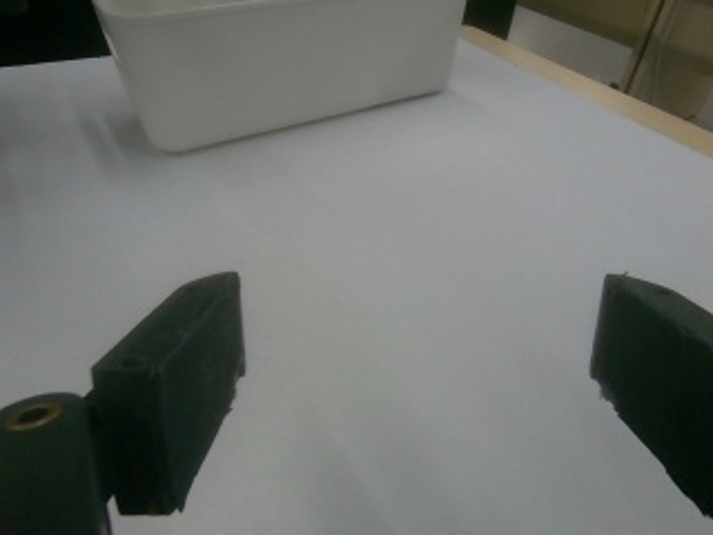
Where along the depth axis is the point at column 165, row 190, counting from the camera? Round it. roughly 32 cm
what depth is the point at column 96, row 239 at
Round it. roughly 28 cm
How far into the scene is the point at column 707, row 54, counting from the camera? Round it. roughly 114 cm
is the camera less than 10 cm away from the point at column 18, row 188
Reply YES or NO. NO
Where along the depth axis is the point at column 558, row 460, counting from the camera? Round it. roughly 19 cm
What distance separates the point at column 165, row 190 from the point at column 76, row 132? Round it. roughly 11 cm
